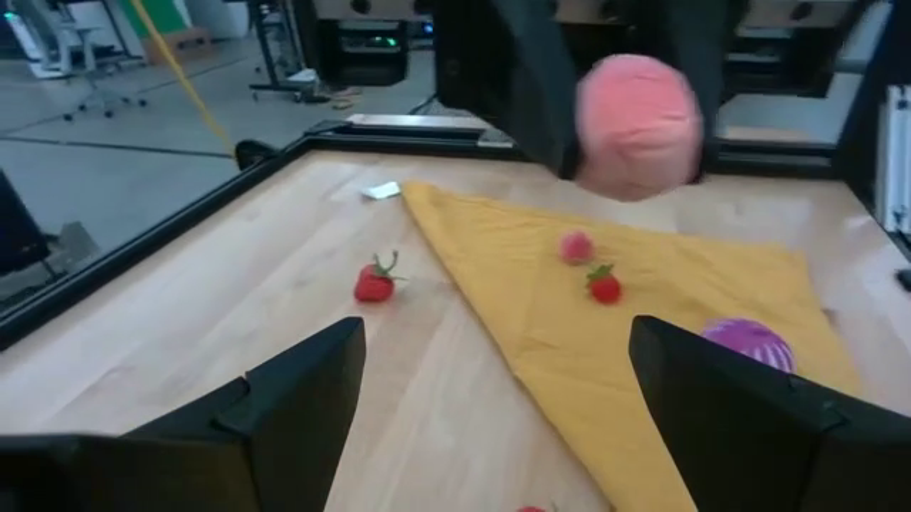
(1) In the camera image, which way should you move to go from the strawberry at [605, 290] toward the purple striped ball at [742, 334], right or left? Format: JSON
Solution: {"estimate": "right"}
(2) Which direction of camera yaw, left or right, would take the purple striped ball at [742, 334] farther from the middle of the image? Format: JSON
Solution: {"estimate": "left"}
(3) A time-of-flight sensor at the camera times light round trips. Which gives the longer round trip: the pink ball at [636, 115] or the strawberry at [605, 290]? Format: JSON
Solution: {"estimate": "the strawberry"}
